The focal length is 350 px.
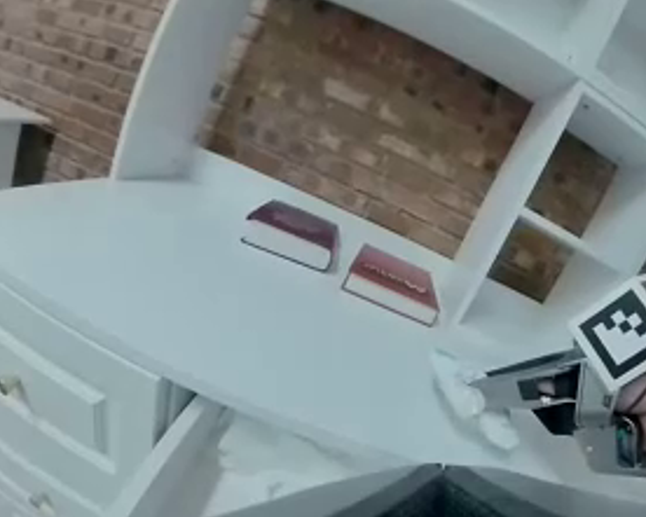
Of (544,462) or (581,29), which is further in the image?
(581,29)

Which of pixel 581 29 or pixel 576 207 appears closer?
pixel 581 29

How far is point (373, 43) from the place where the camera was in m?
0.81

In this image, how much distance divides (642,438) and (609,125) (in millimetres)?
593

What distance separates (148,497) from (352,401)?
19.7 centimetres

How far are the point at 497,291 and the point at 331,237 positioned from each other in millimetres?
425

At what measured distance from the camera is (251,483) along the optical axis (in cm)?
34.5

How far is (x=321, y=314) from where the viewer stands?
0.49 m

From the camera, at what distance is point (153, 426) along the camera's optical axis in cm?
32.5

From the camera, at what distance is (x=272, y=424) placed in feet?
0.96

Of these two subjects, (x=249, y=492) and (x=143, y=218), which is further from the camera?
(x=143, y=218)

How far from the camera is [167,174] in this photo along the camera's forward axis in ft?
2.76

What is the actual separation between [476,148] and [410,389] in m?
0.67

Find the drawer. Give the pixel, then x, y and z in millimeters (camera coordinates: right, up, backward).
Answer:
(202, 457), at (-139, -205, -356)

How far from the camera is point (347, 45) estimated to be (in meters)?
0.83

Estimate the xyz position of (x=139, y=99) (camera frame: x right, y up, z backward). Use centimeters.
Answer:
(-35.1, 29.1, -64.7)

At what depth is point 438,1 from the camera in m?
0.51

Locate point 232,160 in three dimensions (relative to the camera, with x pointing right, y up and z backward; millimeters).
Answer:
(-239, 254, -953)
